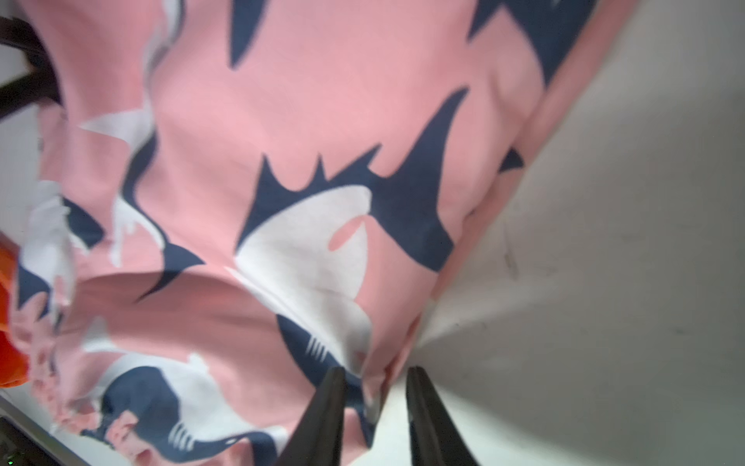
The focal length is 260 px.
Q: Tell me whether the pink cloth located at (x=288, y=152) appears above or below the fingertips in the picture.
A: above
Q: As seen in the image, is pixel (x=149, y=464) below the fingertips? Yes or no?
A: yes
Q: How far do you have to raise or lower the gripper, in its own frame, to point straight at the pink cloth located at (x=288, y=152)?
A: up: 7.0 centimeters
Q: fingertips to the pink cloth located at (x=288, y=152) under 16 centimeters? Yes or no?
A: yes
